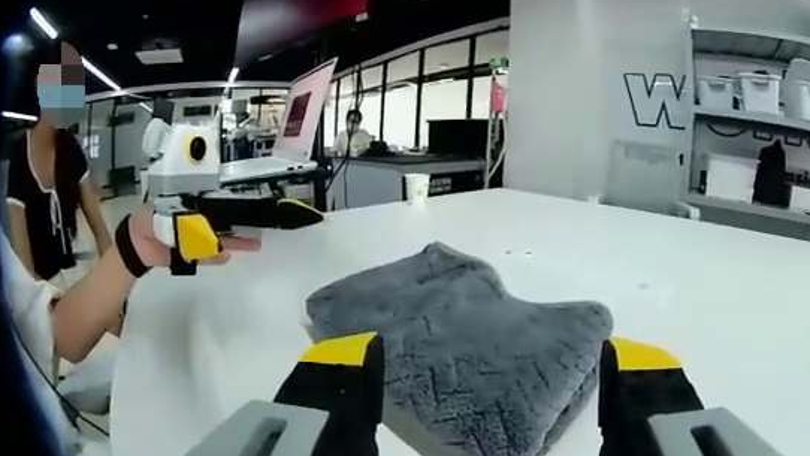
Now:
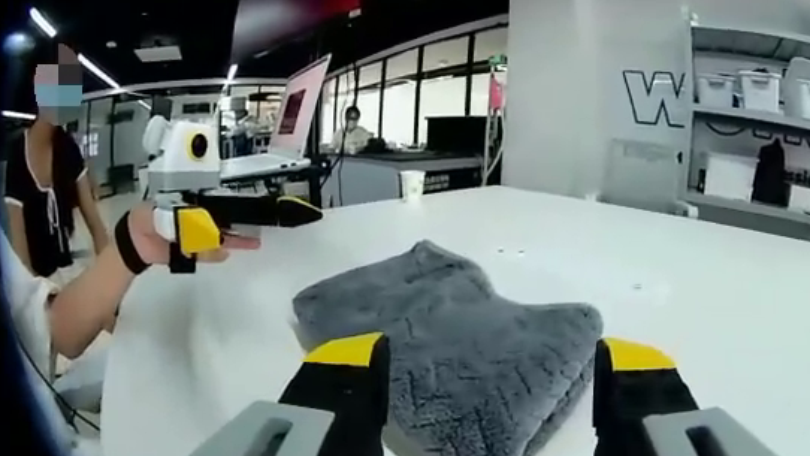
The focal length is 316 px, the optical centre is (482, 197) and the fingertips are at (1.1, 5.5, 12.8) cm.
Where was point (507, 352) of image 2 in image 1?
[523, 347]
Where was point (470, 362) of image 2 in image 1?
[488, 358]
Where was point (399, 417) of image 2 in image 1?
[421, 413]
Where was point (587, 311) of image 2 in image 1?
[598, 308]
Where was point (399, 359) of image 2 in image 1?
[420, 356]
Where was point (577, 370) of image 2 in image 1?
[590, 364]
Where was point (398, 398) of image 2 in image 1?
[419, 394]
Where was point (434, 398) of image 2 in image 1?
[455, 393]
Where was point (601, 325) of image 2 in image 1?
[611, 321]
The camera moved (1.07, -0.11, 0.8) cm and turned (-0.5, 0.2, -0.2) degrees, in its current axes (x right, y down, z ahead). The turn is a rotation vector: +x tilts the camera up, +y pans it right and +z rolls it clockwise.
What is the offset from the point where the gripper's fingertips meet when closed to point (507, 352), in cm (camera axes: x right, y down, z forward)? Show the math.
Same point in image 1: (523, 347)
Lens distortion: too large to triangulate
Estimated depth ≈ 19.3 cm
Right of the camera ≈ 1.6 cm
Down from the camera ≈ 10.3 cm
From the fingertips = (right, down, depth) − fingertips = (1.6, 10.3, 19.3) − (1.1, 5.5, 12.8) = (0.5, 4.8, 6.5) cm
Between the fingers? no
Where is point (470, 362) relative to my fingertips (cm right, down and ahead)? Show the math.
Same point in image 1: (488, 358)
Lens distortion: too large to triangulate
Estimated depth ≈ 17.9 cm
Right of the camera ≈ -0.8 cm
Down from the camera ≈ 10.4 cm
From the fingertips = (right, down, depth) − fingertips = (-0.8, 10.4, 17.9) − (1.1, 5.5, 12.8) = (-1.9, 4.9, 5.1) cm
Between the fingers? no
